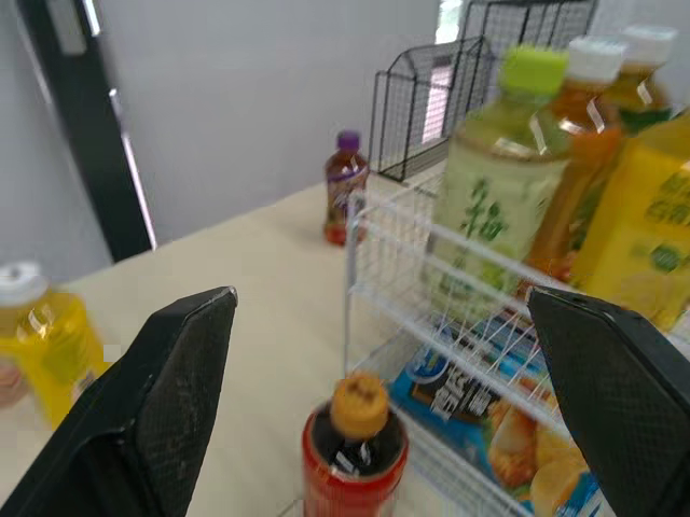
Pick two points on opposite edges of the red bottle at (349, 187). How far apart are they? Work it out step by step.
True size ≈ 4.9 cm
Endpoints: (326, 187), (364, 188)
Apparent size = √((364 - 326)² + (188 - 187)²) = 38 px
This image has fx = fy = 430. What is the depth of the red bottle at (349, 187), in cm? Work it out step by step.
Distance = focal length × true size / apparent size = 430 × 4.9 / 38 = 55.4 cm
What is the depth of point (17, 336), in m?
0.289
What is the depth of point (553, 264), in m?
0.285
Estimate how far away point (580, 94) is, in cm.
23.8
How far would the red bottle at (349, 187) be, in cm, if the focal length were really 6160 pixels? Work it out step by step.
Distance = focal length × true size / apparent size = 6160 × 4.9 / 38 = 794.3 cm
